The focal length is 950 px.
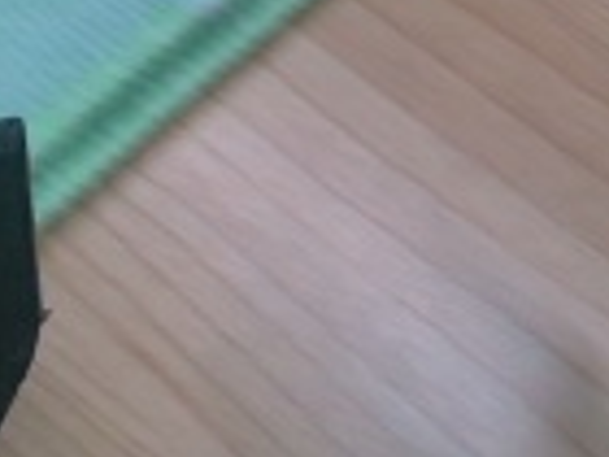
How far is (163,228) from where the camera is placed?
5.50 inches

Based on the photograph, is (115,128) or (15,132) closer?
(15,132)

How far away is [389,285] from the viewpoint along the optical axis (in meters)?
0.14

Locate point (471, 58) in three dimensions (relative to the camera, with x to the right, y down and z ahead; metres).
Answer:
(0.027, -0.028, 0.151)

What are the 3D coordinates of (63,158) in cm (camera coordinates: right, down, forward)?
(-3.7, -1.1, 14.3)

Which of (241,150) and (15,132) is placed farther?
(241,150)

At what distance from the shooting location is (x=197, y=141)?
145 mm

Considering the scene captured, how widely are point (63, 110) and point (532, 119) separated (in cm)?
7.3

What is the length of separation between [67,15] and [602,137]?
8.8 centimetres

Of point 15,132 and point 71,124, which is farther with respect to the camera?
point 71,124

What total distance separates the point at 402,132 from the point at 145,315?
47mm

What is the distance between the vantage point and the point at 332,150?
14.4cm

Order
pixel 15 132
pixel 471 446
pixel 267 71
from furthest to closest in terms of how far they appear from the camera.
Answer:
pixel 267 71 → pixel 471 446 → pixel 15 132

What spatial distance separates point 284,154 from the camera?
0.472ft

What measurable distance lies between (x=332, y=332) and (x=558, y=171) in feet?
0.14

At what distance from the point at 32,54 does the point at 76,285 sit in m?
0.04

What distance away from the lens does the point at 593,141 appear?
0.477 feet

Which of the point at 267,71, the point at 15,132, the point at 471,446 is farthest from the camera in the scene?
the point at 267,71

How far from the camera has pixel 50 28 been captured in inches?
5.98

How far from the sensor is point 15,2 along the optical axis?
154 millimetres

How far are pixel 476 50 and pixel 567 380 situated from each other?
0.05 metres

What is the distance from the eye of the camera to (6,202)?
0.09 meters

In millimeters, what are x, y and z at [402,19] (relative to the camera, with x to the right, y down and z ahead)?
(16, -35, 153)
